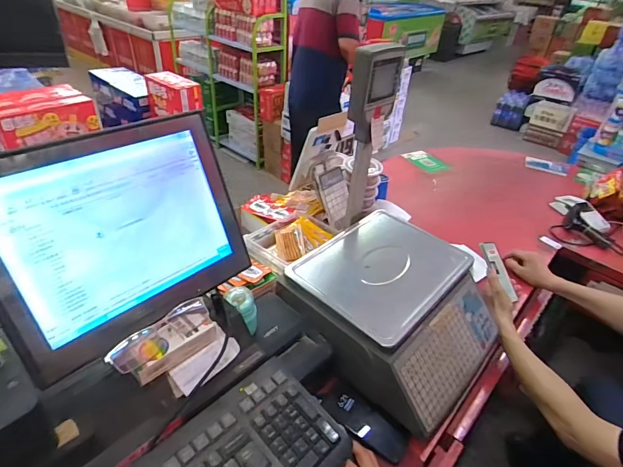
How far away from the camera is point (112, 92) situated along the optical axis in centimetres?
211.2

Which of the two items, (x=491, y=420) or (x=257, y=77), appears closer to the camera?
(x=491, y=420)

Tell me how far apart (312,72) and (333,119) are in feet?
3.755

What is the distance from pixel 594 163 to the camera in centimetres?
159.1

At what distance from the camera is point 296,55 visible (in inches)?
76.73

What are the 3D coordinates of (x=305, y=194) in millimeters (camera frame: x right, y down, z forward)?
(-18, -117, 1144)

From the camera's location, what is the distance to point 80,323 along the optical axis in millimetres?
441

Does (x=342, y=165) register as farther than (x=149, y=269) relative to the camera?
Yes

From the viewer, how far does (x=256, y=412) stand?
1.607 ft

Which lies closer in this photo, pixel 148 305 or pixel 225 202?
pixel 148 305

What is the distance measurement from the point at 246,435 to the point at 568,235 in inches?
47.42

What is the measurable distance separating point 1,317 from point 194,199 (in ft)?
0.802

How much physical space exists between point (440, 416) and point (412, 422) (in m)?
0.057

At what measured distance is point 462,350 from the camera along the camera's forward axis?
0.736 metres

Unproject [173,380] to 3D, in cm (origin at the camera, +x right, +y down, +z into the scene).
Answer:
(-17.1, 18.3, 48.1)

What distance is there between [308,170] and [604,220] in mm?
1028

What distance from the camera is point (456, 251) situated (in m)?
0.826

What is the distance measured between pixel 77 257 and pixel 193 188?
0.163 m

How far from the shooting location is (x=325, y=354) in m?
0.708

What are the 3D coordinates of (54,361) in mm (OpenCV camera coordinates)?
(-280, 139, 423)

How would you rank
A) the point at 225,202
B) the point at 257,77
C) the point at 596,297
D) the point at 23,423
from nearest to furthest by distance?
the point at 23,423
the point at 225,202
the point at 596,297
the point at 257,77

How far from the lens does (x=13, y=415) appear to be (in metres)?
0.332

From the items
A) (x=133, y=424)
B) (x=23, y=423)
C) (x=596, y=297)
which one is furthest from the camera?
(x=596, y=297)
